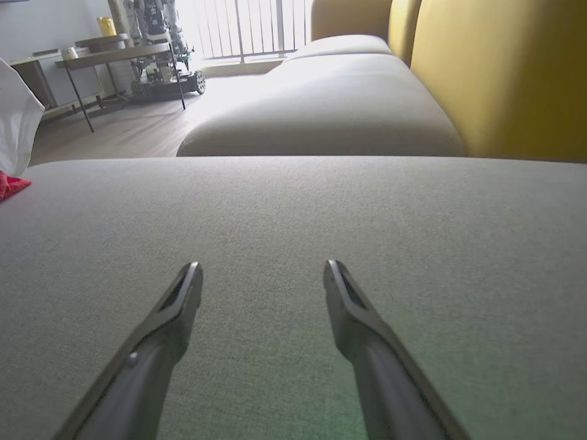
For this image, determine the depth of the spot at pixel [113, 47]. Use centimeters. Roughly is fine. 252 centimetres
For this image, determine the depth of the spot at pixel [72, 388]. Use centimeters. Roughly is fine. 14 centimetres
For this image, determine the depth of the spot at pixel [241, 180]. Use centimeters. Roughly is fine. 33 centimetres
For this image, determine the depth of the spot at pixel [67, 324]. Use centimeters. Roughly is fine. 17 centimetres
For this image, determine the depth of the spot at pixel [373, 185]. Use centimeters. Roughly is fine. 30 centimetres
For this image, determine the depth of the spot at pixel [264, 207]. Use centimeters. Roughly is fine. 27 centimetres
